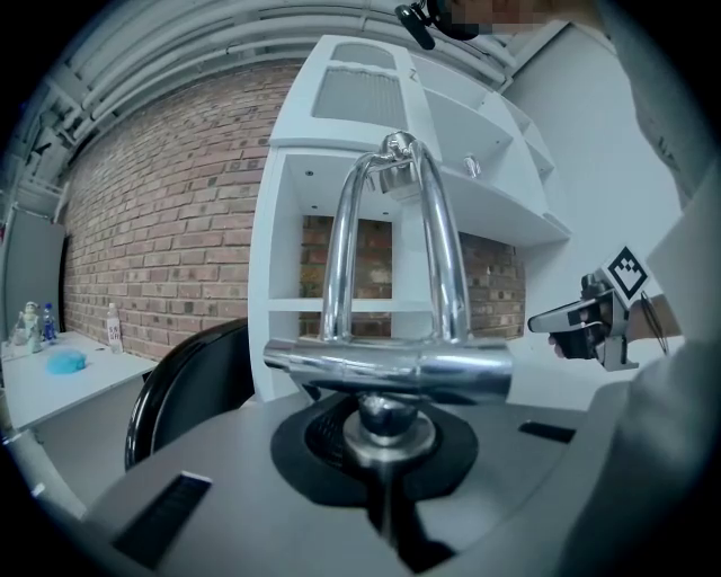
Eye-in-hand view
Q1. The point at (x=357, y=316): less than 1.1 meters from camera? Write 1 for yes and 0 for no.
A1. 1

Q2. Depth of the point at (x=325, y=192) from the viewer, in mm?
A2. about 324 millimeters

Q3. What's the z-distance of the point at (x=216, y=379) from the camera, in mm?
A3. about 138 millimeters

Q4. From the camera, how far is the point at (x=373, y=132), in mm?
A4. about 222 millimeters

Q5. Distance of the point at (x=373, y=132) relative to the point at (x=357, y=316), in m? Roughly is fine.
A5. about 0.47 meters

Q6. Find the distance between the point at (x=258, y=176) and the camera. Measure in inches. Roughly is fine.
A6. about 19 inches

